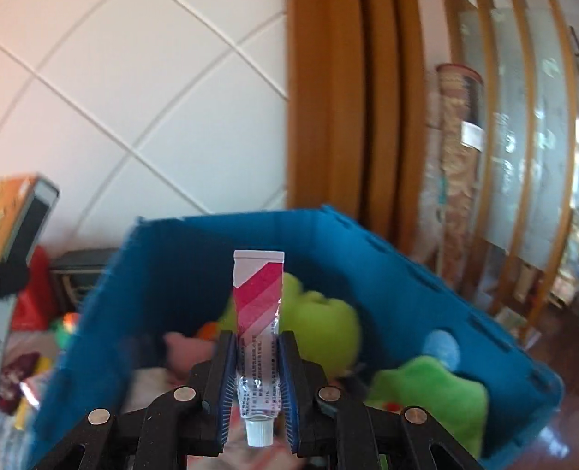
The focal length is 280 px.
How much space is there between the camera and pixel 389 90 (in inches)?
29.02

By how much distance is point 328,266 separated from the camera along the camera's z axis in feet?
1.83

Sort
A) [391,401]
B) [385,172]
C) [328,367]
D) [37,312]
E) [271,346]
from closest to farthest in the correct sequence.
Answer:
1. [271,346]
2. [391,401]
3. [328,367]
4. [37,312]
5. [385,172]

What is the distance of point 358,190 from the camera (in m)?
0.80

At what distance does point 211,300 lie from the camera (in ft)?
1.91

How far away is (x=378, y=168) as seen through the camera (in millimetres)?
811

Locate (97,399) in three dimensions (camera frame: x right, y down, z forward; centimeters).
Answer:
(-16.1, 13.7, 17.0)

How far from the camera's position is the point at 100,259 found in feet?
1.91

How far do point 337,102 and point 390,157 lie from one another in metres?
0.23

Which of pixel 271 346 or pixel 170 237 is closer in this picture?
pixel 271 346

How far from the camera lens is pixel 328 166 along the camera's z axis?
2.581ft

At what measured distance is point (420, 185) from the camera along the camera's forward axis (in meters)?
0.90

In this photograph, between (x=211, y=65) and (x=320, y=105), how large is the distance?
12.50 inches

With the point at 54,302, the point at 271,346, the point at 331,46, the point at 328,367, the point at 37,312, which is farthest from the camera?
the point at 331,46

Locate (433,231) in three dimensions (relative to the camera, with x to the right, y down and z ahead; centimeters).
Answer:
(52.7, -2.5, 94.8)

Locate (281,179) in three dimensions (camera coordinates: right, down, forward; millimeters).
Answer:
(-23, -169, 857)

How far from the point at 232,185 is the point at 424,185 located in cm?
65.4

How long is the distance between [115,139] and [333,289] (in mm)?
657

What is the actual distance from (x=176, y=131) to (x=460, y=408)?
81.2cm

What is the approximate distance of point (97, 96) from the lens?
1.843 ft

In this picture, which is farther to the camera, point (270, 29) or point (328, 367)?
point (270, 29)

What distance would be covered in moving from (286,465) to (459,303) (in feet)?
0.75
